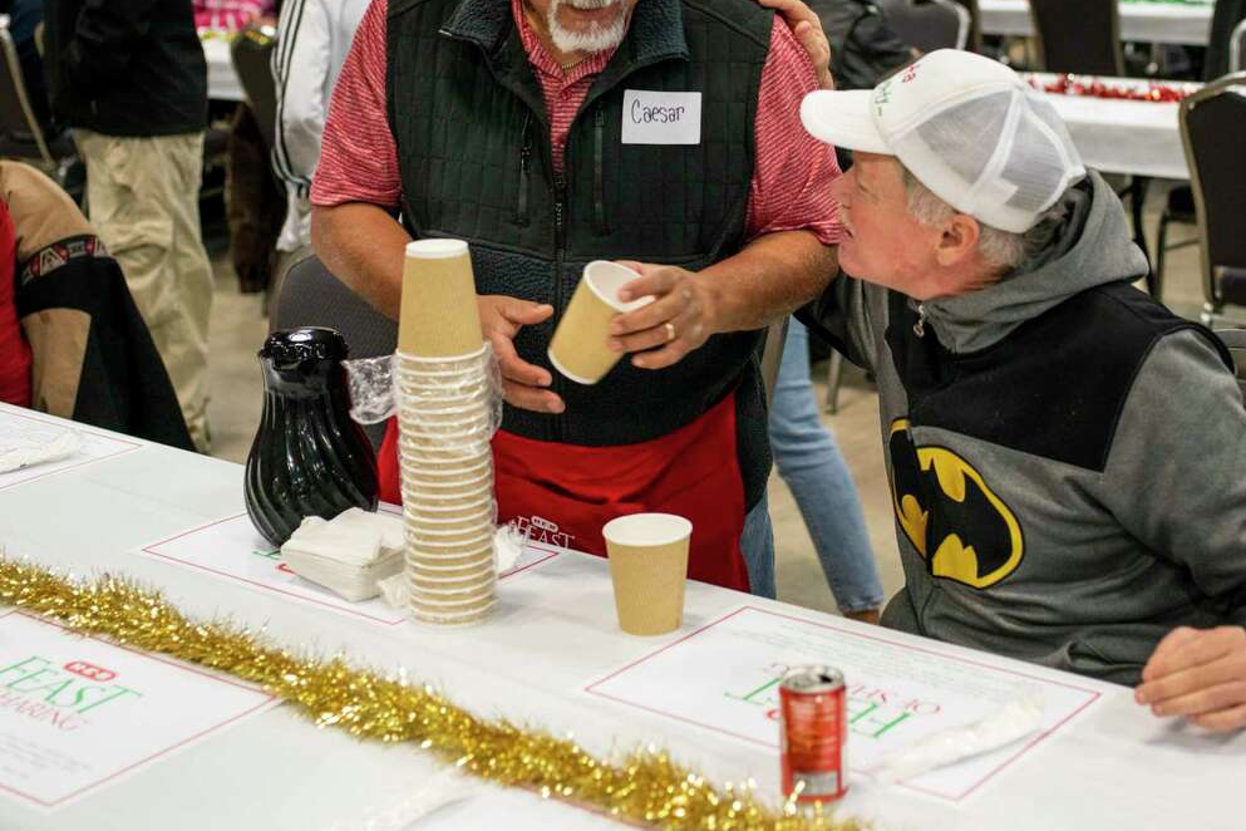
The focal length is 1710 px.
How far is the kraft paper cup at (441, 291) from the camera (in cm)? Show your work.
Edge pixels: (441, 238), (441, 359)
Physical size ≈ 10.9 cm
Size in pixels = 359 - 238 = 121 px
Distance = focal length * physical size / size in pixels = 1710 * 10.9 / 121 = 154.0 cm
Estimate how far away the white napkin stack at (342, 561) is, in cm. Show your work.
Edge pixels: (280, 555), (404, 555)
Physical size ≈ 12.2 cm
Size in pixels = 404 - 280 = 124 px
Distance = focal length * physical size / size in pixels = 1710 * 12.2 / 124 = 168.2 cm
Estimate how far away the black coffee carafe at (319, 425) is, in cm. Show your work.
Edge pixels: (276, 331), (324, 519)
Physical size ≈ 19.9 cm
Size in pixels = sqrt((324 - 276)^2 + (519 - 331)^2) = 194 px
Distance = focal length * physical size / size in pixels = 1710 * 19.9 / 194 = 175.4 cm
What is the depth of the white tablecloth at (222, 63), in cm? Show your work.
Edge pixels: (218, 33), (227, 101)
Physical size ≈ 24.3 cm
Size in pixels = sqrt((227 - 218)^2 + (101 - 33)^2) = 69 px
Distance = focal length * physical size / size in pixels = 1710 * 24.3 / 69 = 602.2 cm
